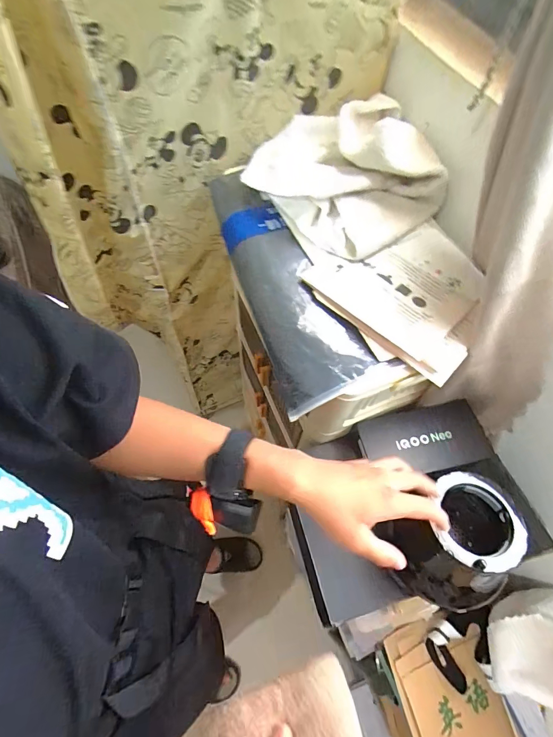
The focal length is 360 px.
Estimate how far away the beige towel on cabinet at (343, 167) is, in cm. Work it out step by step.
Edges: (294, 235), (421, 133)
Physical size ~ 23.3 cm
Size in pixels = sqrt((421 - 294)**2 + (235 - 133)**2) = 163 px
Distance from the camera = focal length * physical size / size in pixels = 360 * 23.3 / 163 = 51.5 cm
